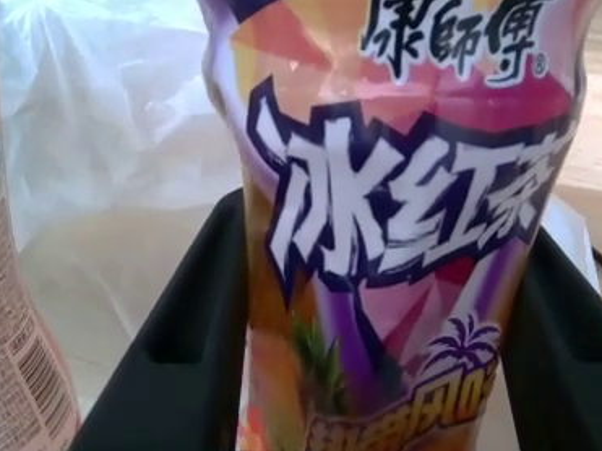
Query: Compare the depth of the tea bottle at 404,192 and pixel 127,21; which is closer to the camera? Return JSON.
Result: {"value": "tea bottle at 404,192"}
Query: Find the distance between pixel 122,425 and the camera. Answer in inches. No need to be exact. Return JSON.
Result: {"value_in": 3}
Query: Tell me how far into the scene pixel 391,278 sits, measured from the camera. Answer in inches. No need to be exact. Return JSON.
Result: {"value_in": 3}
Query: Which is the more distant of pixel 166,176 and pixel 387,289? Return JSON.
Result: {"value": "pixel 166,176"}
Query: camera to pixel 5,265 distance pls
Answer in inches. No need to be exact. Return JSON.
Result: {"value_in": 5}
Query: I'd like the distance from the camera to pixel 291,229. Answer in inches. No need to be exact. Return JSON.
Result: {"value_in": 3}
Query: Now find how far pixel 387,289 is from pixel 127,21. Answer in inches. No need to be exact. Return JSON.
Result: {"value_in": 7}
